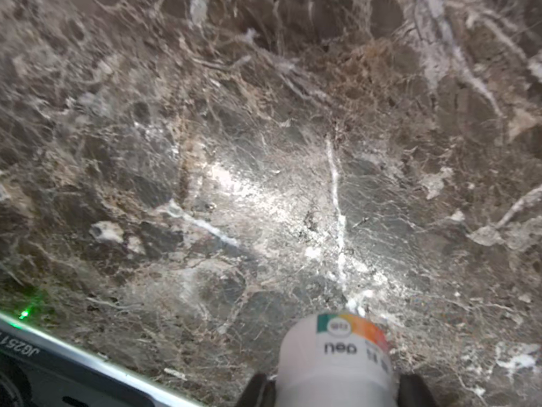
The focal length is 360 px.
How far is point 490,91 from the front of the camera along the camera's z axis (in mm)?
153

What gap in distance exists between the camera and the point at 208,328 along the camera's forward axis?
0.227 metres

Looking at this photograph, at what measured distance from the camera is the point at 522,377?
221mm

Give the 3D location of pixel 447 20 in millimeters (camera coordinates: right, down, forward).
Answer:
(77, -75, 144)

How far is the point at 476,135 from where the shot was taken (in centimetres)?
16.1

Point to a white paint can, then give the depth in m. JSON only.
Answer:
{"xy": [334, 403], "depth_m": 0.073}

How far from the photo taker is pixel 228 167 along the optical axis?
0.184m

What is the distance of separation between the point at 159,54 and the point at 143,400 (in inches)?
7.86

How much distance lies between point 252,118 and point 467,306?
0.162 m

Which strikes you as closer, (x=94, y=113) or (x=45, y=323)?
(x=94, y=113)

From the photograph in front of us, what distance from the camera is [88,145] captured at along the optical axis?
18.8cm

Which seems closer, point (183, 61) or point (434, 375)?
point (183, 61)

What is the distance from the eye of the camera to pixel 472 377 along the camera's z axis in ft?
0.737

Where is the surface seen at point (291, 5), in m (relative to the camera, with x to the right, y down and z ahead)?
(0.009, -0.079, 0.150)

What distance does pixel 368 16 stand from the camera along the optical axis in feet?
0.484

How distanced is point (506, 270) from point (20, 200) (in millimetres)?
260

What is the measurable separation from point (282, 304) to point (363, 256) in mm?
55

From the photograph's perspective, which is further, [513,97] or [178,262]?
[178,262]
